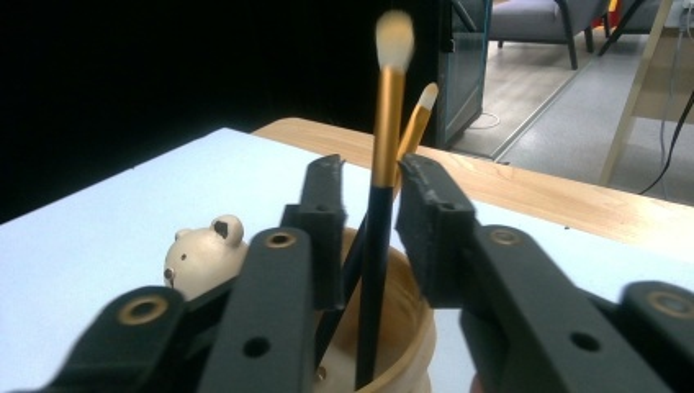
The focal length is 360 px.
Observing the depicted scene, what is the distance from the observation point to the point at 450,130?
5.422 feet

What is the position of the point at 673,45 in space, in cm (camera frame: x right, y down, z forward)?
(92.6, -42.9, 100.5)

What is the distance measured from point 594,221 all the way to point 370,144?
23.4 cm

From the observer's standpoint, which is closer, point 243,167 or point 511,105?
point 243,167

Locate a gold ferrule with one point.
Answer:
[387, 136]

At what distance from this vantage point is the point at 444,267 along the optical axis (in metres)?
0.081

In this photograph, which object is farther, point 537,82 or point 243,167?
point 537,82

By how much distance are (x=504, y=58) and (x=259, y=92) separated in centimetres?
268.1

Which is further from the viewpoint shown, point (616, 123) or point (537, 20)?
point (537, 20)

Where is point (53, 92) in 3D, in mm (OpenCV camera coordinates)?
(-674, -238, 810)

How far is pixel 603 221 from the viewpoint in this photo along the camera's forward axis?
27.1 cm

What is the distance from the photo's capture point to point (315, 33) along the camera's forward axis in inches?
47.70

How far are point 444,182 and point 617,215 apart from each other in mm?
264

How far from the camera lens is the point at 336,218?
8.0cm

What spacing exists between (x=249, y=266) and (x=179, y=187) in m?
0.316

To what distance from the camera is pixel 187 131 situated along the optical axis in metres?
1.093

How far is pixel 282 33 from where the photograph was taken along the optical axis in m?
1.218

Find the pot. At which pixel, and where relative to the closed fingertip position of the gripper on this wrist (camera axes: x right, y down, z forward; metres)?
[401, 326], offset (0.012, 0.043, 0.022)

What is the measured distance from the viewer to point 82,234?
296 millimetres
